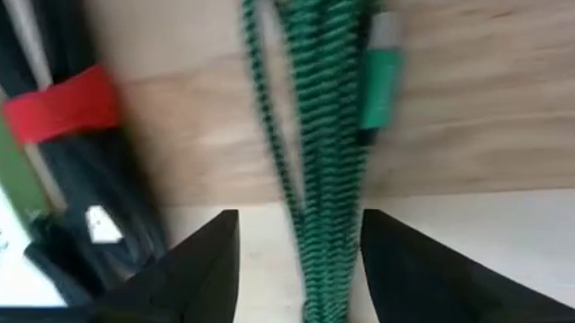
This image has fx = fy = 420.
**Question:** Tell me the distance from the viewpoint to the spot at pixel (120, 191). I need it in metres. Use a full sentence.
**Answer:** Measured from the camera, the spot at pixel (120, 191) is 0.128 metres away.

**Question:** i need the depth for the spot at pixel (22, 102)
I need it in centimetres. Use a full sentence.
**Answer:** The depth of the spot at pixel (22, 102) is 11.5 centimetres.

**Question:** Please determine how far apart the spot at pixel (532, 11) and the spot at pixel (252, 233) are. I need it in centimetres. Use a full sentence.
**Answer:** Going straight from the spot at pixel (532, 11) to the spot at pixel (252, 233) covers 9.6 centimetres.

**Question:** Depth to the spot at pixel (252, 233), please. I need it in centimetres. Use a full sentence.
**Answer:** The spot at pixel (252, 233) sits 13.8 centimetres from the camera.

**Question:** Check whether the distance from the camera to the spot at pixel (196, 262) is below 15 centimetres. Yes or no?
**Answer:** yes

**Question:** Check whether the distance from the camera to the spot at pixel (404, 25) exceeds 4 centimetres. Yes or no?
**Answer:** yes

